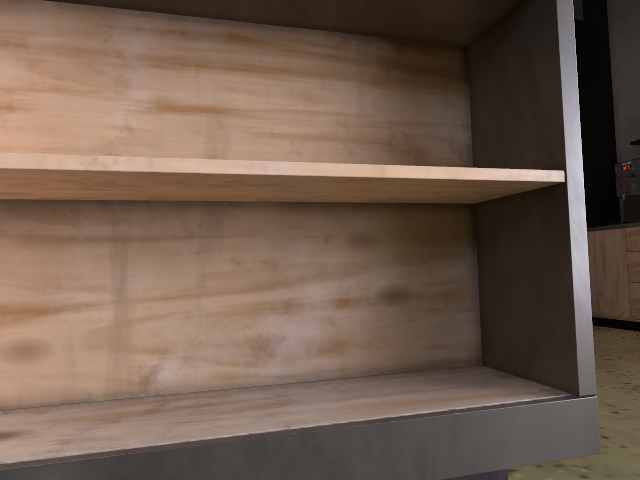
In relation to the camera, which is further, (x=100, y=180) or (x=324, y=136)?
(x=324, y=136)

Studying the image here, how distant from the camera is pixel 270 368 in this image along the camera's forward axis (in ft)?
3.301

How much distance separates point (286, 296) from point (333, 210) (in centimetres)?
21.6

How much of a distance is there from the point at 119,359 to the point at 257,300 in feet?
0.948

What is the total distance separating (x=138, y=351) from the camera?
940 millimetres

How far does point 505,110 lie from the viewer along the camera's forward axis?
1.044 meters

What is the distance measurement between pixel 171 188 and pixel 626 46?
18.034ft

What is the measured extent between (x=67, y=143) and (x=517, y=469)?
4.877 ft

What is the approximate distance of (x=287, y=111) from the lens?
105.1 cm

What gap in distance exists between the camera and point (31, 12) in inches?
36.48

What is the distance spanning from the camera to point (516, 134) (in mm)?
1010

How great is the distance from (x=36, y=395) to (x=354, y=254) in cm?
68.0

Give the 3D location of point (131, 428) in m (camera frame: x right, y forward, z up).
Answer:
(-0.296, 0.753, -0.296)

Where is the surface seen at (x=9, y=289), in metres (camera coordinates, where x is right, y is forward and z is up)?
(-0.575, 0.888, -0.092)

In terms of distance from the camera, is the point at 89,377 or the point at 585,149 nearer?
the point at 89,377

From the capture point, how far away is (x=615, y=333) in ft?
13.152

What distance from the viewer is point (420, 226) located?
1.119m

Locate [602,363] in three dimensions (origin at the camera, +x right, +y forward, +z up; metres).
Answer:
(1.694, 2.871, -0.740)

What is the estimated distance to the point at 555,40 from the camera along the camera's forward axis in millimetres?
901

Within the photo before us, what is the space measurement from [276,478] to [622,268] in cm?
434.6

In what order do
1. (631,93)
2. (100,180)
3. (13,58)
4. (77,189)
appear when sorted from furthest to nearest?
(631,93) > (13,58) > (77,189) > (100,180)

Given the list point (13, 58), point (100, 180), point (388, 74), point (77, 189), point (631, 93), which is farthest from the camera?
point (631, 93)

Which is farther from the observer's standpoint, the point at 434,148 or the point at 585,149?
the point at 585,149
